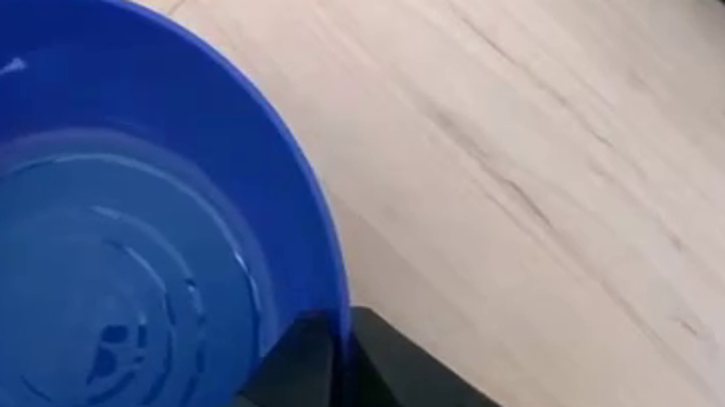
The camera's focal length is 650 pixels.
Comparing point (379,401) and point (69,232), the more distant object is point (69,232).
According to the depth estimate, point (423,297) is 14 centimeters from the camera.
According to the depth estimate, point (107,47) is 12 centimeters from the camera.
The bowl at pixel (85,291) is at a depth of 13 centimeters.
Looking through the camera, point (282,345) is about 9 centimeters away.
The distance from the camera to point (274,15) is 15 centimeters.
